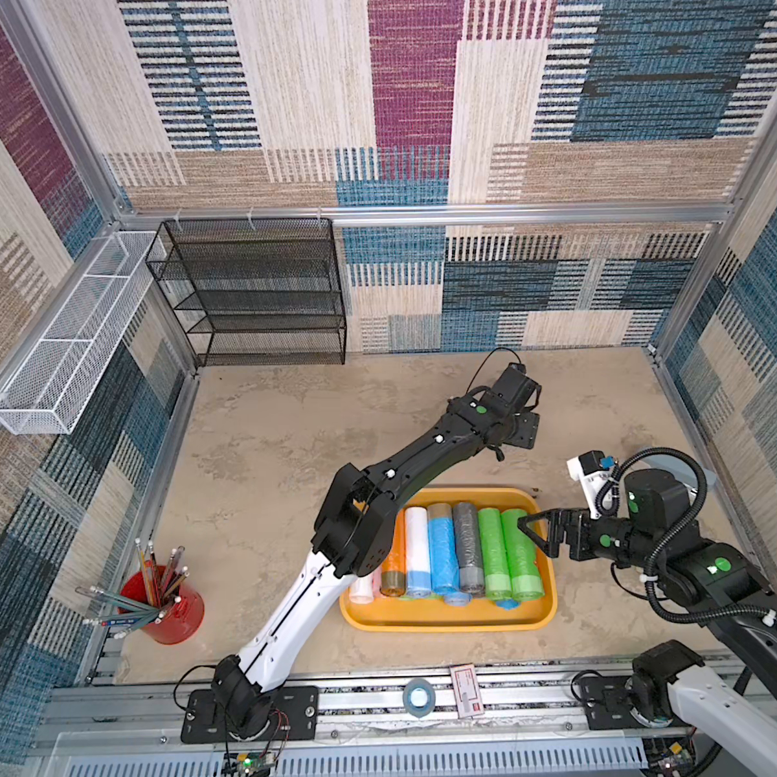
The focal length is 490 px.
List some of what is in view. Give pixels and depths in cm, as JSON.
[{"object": "green roll beside white", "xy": [496, 572], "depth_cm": 80.6}, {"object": "white blue-end trash bag roll", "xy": [417, 527], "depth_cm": 86.2}, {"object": "red pen cup", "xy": [155, 597], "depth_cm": 78.8}, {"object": "tape roll on rail", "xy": [416, 710], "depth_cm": 74.0}]
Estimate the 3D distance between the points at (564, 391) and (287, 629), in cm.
81.0
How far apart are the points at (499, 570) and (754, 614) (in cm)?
37.8
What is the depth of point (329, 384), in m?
1.181
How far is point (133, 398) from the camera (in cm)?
102.1
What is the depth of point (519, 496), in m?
0.901
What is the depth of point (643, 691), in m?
0.670
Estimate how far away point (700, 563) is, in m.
0.536
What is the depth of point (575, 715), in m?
0.751
